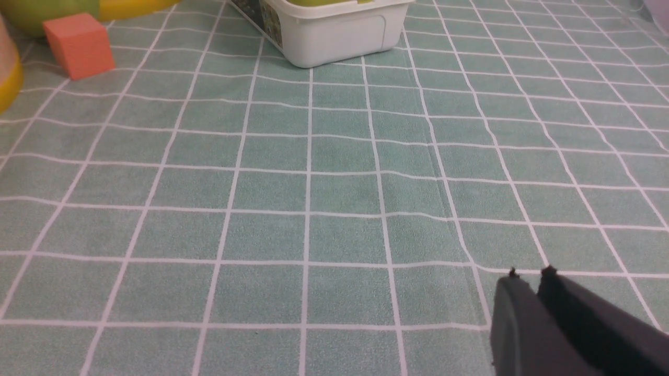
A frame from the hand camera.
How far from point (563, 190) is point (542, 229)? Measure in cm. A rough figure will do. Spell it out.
four centimetres
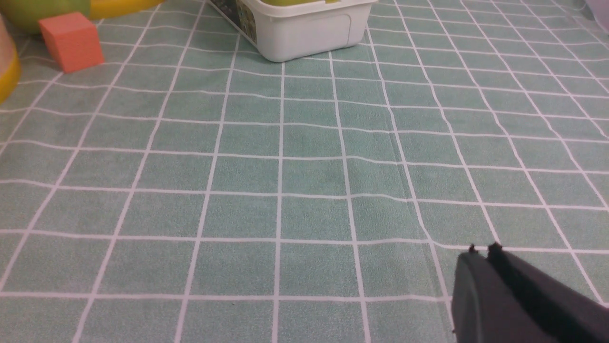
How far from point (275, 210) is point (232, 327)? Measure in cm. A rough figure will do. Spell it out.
eight centimetres
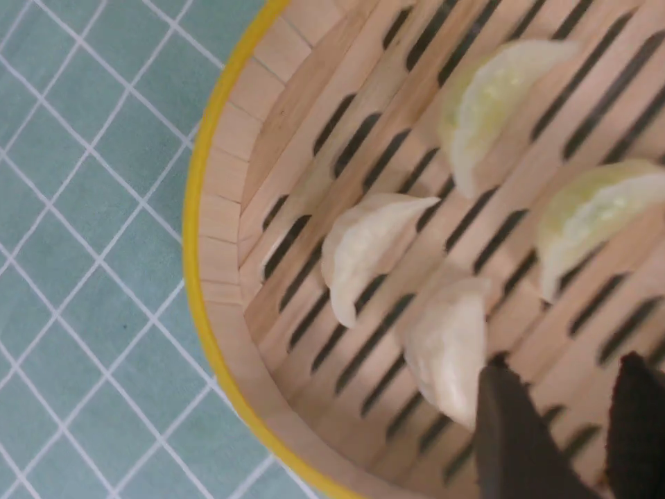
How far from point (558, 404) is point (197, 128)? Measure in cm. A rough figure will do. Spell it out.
twenty centimetres
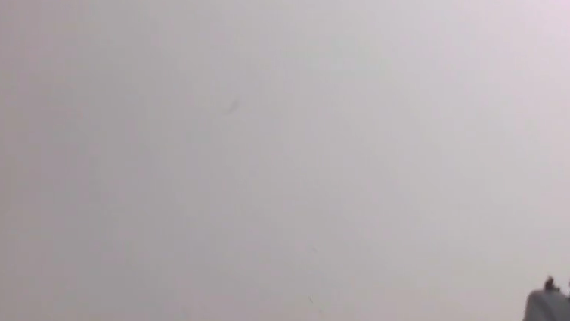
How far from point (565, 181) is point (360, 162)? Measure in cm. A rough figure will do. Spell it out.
twenty centimetres
